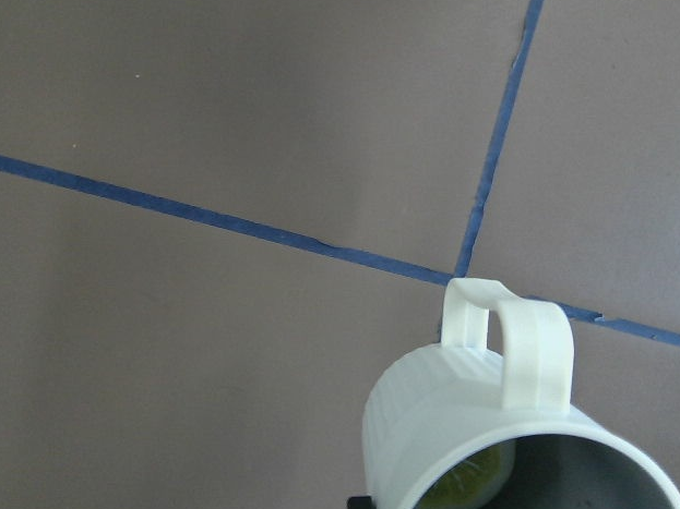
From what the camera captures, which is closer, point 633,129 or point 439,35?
point 439,35

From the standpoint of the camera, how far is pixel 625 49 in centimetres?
37.8

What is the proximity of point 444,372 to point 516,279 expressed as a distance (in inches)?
9.21

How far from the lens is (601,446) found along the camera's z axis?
0.163 metres

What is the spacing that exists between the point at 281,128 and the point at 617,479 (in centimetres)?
27.9

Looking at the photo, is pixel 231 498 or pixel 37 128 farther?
pixel 231 498

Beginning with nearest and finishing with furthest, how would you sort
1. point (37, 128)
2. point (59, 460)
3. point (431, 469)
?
point (431, 469) → point (37, 128) → point (59, 460)

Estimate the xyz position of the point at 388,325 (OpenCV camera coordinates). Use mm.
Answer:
(35, 52, 374)

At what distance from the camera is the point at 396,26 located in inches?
13.91

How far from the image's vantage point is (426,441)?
0.141 m

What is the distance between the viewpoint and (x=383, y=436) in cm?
16.7

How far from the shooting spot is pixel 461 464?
18.4 centimetres

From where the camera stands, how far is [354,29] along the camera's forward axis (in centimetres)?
35.0

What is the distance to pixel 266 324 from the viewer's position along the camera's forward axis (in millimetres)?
361

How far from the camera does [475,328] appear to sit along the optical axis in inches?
8.15

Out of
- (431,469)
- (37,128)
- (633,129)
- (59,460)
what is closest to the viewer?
(431,469)

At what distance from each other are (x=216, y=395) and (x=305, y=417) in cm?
6.6

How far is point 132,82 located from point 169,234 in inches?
4.03

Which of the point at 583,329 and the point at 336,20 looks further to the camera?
the point at 583,329

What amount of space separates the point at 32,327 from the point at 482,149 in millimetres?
336

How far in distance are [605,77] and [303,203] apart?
0.244m

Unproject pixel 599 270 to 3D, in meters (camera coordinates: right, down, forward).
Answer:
(0.202, 0.013, 0.394)

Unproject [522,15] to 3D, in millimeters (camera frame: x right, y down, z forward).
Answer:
(131, -172, 365)
